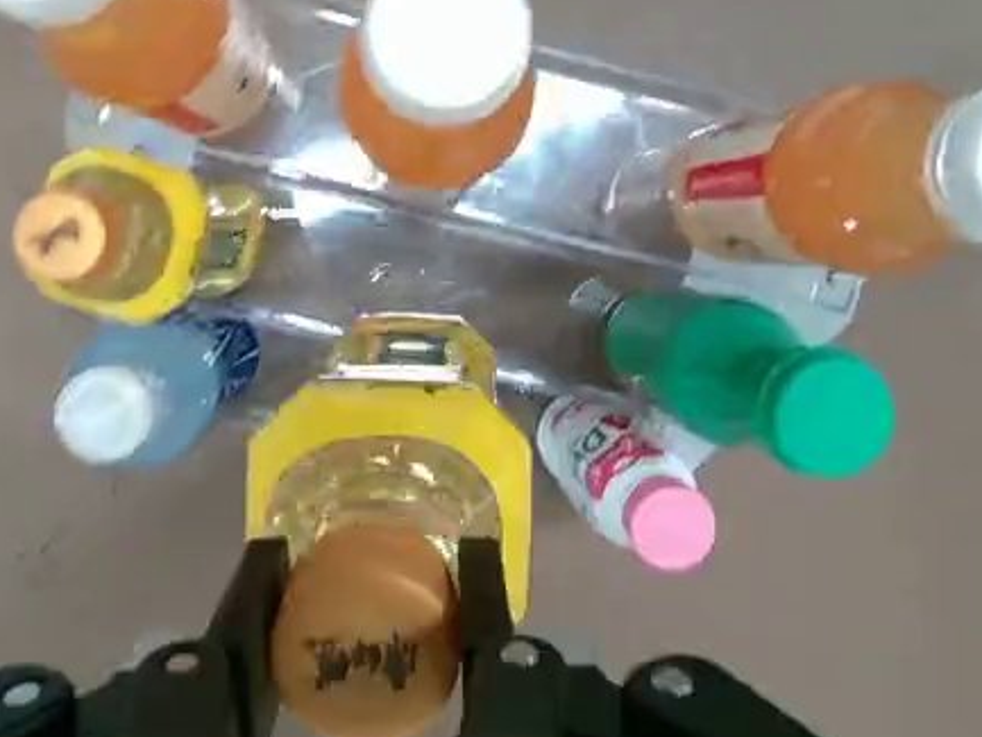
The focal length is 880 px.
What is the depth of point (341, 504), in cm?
15.9
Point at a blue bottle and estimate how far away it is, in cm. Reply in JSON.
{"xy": [144, 388], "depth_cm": 36.8}
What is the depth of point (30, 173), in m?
0.575
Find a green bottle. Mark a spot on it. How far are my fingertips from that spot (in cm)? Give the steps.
Where the fingertips would meet: pixel (378, 574), depth ≈ 15.6 cm
Green bottle: pixel (724, 363), depth ≈ 35.8 cm
Ahead = object depth - fingertip depth = 35.8 - 15.6 = 20.2 cm
Right of the fingertips ≈ 13.0 cm
Down from the fingertips ≈ -1.5 cm
Total distance = √(ahead² + right² + down²) = √(20.2² + 13.0² + (-1.5)²) = 24.1 cm
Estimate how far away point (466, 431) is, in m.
0.188
